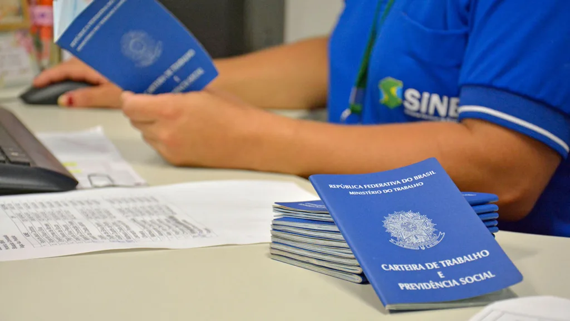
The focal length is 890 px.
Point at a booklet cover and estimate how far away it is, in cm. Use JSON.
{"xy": [417, 237], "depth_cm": 64.0}
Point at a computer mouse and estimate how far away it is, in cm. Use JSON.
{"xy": [50, 92], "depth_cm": 112.4}
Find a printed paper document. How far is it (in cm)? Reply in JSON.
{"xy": [91, 158], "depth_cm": 88.0}
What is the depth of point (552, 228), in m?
0.845
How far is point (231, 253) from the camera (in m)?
0.682
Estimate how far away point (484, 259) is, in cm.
63.3
